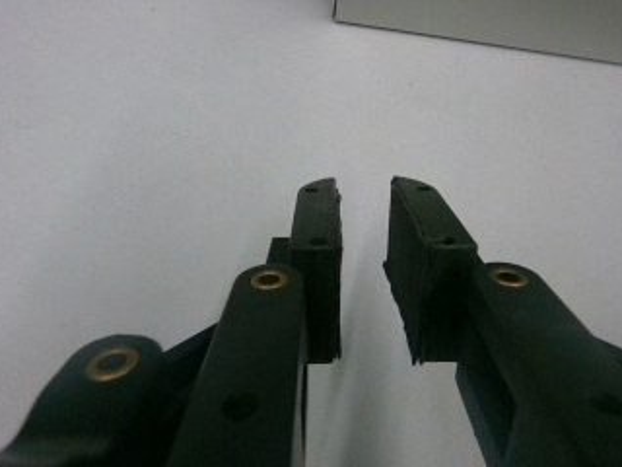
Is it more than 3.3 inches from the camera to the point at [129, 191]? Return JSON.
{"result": true}
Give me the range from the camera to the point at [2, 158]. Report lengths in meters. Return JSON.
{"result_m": 0.145}
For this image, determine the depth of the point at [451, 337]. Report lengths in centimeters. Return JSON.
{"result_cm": 8.4}
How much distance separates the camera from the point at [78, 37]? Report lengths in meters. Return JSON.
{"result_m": 0.172}
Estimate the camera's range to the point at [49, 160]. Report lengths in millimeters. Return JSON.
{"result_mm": 145}
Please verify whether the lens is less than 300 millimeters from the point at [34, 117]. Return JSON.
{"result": true}
